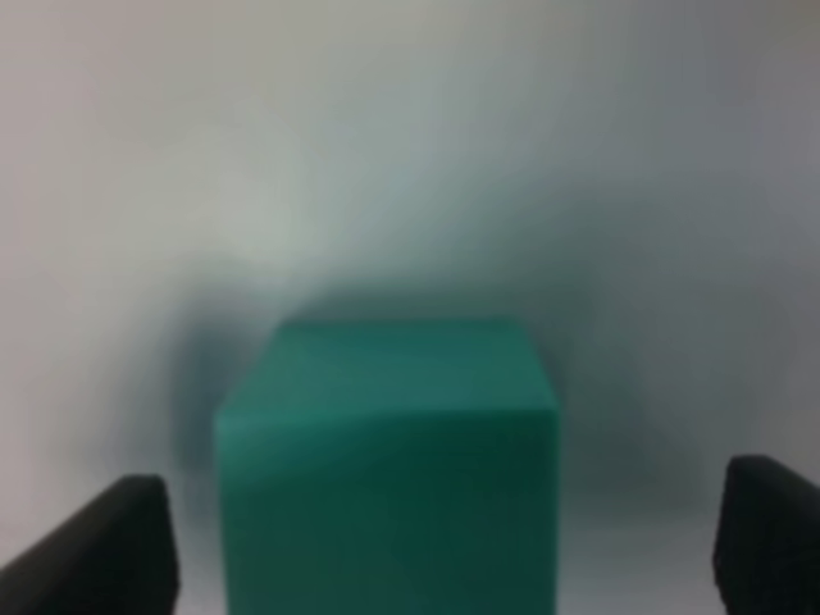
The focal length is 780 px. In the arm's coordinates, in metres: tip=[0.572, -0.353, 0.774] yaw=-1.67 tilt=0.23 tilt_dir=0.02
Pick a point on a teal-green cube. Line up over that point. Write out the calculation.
Teal-green cube: at (391, 463)
Going straight down, the gripper lands at: (428, 502)
Error right in the image ~ -0.006 m
Error up in the image ~ 0.012 m
Image right, in the arm's axes = (cos(yaw), sin(yaw)) = (cos(-1.67), sin(-1.67)) = (-0.099, -0.995)
Image up, in the arm's axes = (-sin(yaw), cos(yaw)) = (0.995, -0.099)
Move = error right * image right + error up * image up = -0.006 * (-0.099, -0.995) + 0.012 * (0.995, -0.099) = (0.013, 0.005) m
New position = tip + move = (0.572, -0.353) + (0.013, 0.005) = (0.585, -0.348) m
Distance to move = sqrt(0.013**2 + 0.005**2) = 0.014 m
Lined up before the move (within 0.02 m)? 0.014 < 0.02, so yes
